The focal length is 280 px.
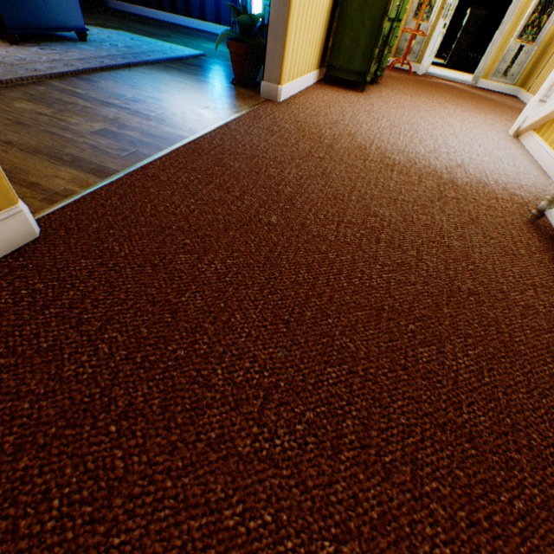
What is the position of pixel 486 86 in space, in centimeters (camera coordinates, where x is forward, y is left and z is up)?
(686, -518, 473)

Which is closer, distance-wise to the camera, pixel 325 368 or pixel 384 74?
pixel 325 368

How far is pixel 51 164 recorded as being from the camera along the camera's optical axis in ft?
5.41

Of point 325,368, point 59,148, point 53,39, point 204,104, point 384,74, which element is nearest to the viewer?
point 325,368

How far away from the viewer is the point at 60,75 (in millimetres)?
2746

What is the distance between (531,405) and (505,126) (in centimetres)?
493

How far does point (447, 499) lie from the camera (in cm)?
77

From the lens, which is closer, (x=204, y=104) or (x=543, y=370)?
(x=543, y=370)

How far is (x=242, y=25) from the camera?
315cm

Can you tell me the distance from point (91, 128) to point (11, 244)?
1.38 meters

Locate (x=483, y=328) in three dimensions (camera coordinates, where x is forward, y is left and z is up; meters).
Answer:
(1.24, -0.92, -0.23)

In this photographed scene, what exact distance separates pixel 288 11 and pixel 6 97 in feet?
8.69

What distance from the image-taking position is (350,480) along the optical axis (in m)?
0.76

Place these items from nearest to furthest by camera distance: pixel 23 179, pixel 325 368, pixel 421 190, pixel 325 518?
1. pixel 325 518
2. pixel 325 368
3. pixel 23 179
4. pixel 421 190

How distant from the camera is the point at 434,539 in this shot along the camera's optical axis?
703 mm

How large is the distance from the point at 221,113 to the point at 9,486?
295 centimetres

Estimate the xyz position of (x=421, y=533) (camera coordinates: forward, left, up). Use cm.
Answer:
(71, -37, -66)

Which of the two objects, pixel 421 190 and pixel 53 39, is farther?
pixel 53 39

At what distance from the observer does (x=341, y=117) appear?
3.26 m

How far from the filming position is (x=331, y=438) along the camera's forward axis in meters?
0.83

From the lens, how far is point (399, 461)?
814 mm

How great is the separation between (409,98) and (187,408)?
5.71 metres

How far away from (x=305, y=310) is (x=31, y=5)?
15.8ft
